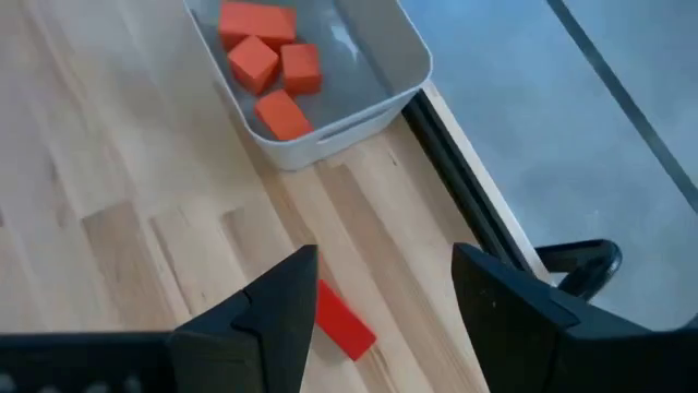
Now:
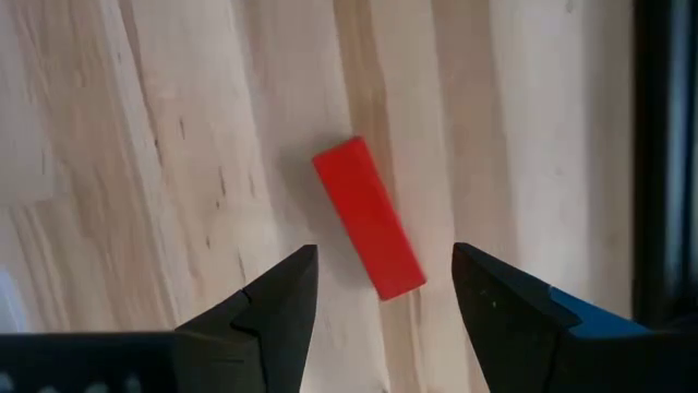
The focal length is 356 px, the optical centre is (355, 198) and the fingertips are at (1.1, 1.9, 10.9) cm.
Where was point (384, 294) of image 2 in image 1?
[354, 356]
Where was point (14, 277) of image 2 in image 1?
out of view
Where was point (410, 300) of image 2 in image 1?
[375, 357]
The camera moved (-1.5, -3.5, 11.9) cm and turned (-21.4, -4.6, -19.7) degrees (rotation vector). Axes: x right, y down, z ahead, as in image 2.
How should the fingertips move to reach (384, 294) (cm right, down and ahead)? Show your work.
Same point in image 1: (354, 356)
Lens distortion: small
Without the rotation = (354, 356) rotated by (21.4, 4.6, 19.7) degrees = (354, 212)
Shift in y = 212 − 294 = -82 px
Pixels from centre = 212 − 198 = 14 px
Depth = (focal length × move down − pixels from centre × move ahead) / shift = (356 × (-3.5) − 14 × 11.9) / (-82) = (-1246 − 166.6) / (-82) = -1412.6 / (-82) = 17.2 cm
Right of the camera = (x − centre x) × depth / focal length = (384 − 355) × 17.2 / 356 = 1.4 cm
Down from the camera = (y − centre y) × depth / focal length = (294 − 198) × 17.2 / 356 = 4.6 cm
From the fingertips = (right, down, depth) − fingertips = (1.4, 4.6, 17.2) − (1.1, 1.9, 10.9) = (0.3, 2.7, 6.3) cm
Between the fingers? no
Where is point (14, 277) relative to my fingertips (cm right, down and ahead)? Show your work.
Same point in image 1: out of view, so can't triangulate
Depth ≈ 16.8 cm
Right of the camera ≈ -16.3 cm
Down from the camera ≈ 3.8 cm
From the fingertips = (right, down, depth) − fingertips = (-16.3, 3.8, 16.8) − (1.1, 1.9, 10.9) = (-17.4, 1.9, 5.9) cm
Between the fingers? no
